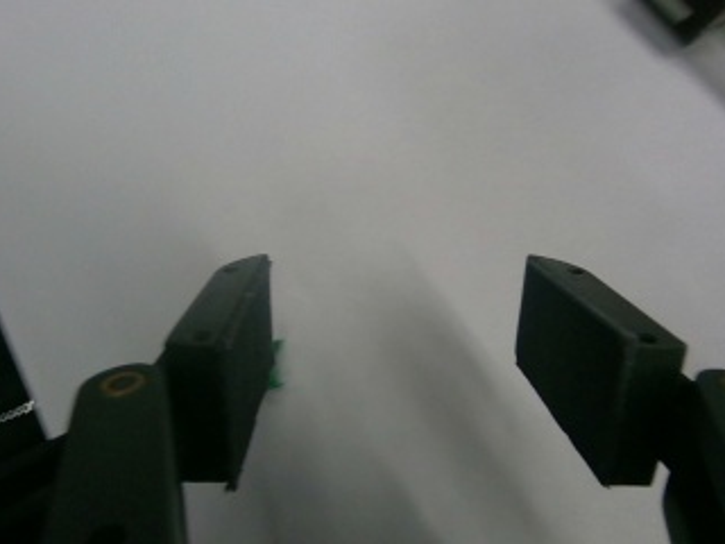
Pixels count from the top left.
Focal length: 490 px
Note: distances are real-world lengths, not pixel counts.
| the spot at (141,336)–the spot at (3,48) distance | 11.6 cm |
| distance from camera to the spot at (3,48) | 16.6 cm |
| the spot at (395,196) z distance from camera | 14.7 cm |
